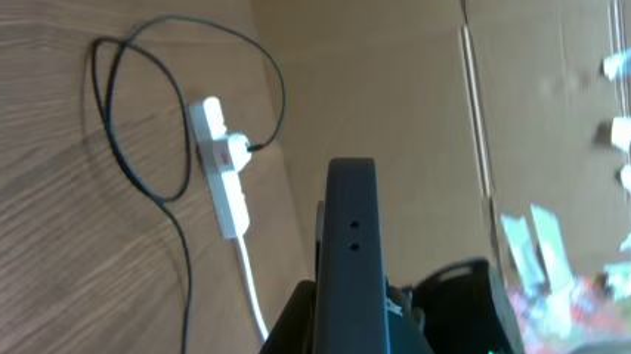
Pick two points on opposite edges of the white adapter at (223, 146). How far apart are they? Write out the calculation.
Physical size ~ 20.5 cm
Edges: (210, 97), (246, 230)
Size in the image = sqrt((246 - 210)**2 + (230 - 97)**2) = 138 px
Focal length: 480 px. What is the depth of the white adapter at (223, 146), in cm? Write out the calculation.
Depth = focal length * physical size / size in the image = 480 * 20.5 / 138 = 71.3 cm
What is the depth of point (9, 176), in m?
0.355
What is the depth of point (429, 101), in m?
1.023
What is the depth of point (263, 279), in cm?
83.4
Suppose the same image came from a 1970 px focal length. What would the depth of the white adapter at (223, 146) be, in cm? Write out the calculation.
Depth = focal length * physical size / size in the image = 1970 * 20.5 / 138 = 292.6 cm
